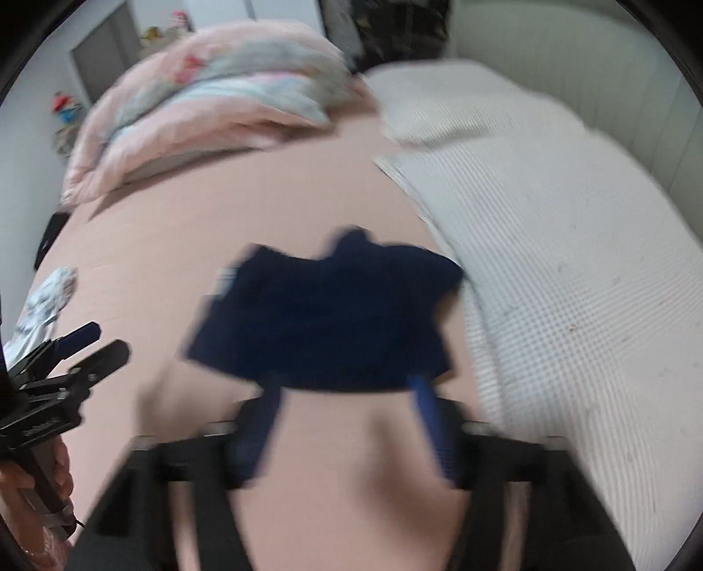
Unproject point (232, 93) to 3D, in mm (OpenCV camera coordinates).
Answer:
(-223, -391, 353)

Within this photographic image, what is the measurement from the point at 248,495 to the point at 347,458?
0.085 metres

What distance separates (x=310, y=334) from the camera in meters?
0.223

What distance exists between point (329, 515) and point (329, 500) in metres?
0.012

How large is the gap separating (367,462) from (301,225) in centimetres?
25.2

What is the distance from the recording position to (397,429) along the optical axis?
6.91 inches

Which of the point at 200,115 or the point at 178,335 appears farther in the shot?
the point at 200,115

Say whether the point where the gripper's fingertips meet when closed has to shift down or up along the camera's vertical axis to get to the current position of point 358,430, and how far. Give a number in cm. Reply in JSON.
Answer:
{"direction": "down", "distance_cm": 5.2}

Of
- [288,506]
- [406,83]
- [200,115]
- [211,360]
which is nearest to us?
[288,506]

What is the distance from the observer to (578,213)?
0.642 feet

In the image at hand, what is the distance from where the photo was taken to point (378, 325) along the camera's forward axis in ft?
0.710

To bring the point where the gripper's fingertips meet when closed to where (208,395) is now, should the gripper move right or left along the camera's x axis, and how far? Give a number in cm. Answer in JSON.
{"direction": "left", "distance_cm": 12.9}

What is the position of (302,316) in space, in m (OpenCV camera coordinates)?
(-0.044, 0.009, 0.231)

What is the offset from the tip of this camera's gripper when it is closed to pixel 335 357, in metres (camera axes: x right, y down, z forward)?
(-0.015, 0.004, 0.081)

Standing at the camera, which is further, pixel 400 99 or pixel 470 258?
pixel 400 99

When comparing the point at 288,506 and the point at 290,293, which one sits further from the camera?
the point at 290,293

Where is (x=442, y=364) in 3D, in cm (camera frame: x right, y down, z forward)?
(6.7, 4.4, 19.5)

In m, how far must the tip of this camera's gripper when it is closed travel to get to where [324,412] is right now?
0.077

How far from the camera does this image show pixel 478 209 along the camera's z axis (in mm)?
246

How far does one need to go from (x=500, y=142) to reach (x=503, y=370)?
12.00 inches

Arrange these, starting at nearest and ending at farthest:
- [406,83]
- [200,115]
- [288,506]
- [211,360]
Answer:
[288,506]
[211,360]
[200,115]
[406,83]

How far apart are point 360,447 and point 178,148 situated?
666 mm

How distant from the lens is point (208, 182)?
0.424 metres

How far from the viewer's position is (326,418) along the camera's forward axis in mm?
187

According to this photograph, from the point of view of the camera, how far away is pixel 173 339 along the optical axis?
24.6cm

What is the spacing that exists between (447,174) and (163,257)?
40.3 cm

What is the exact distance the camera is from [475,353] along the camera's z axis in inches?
7.58
